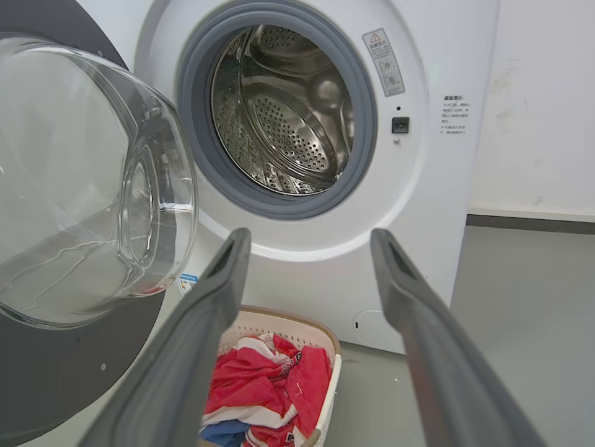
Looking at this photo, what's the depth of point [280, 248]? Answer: 601 mm
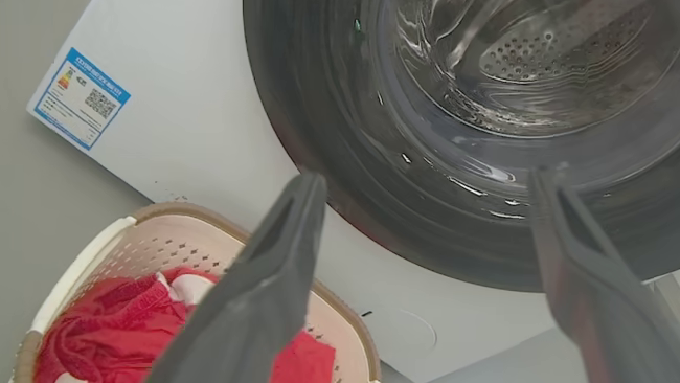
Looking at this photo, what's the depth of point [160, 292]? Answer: 560 mm
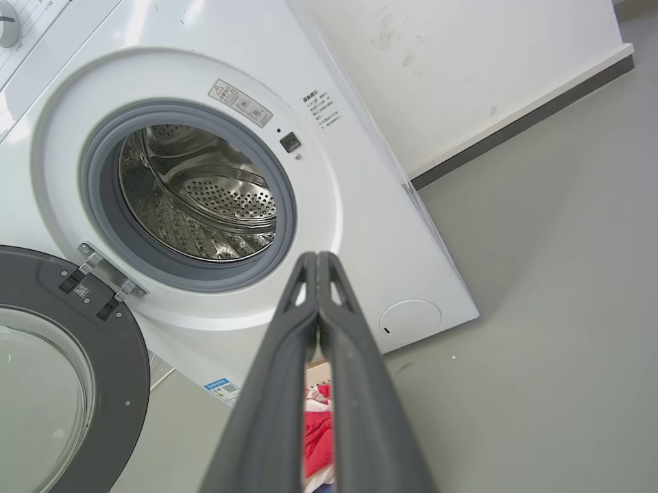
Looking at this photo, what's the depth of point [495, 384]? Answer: 568 mm
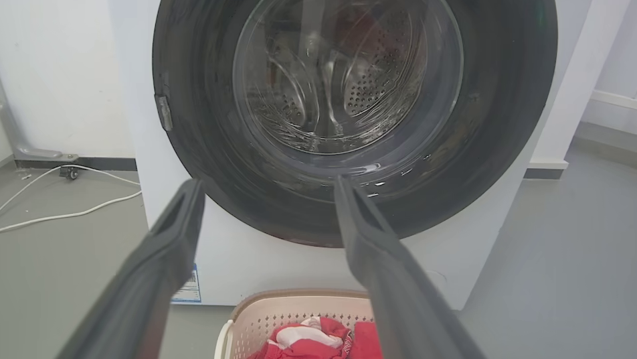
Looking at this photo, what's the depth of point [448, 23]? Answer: 418 mm
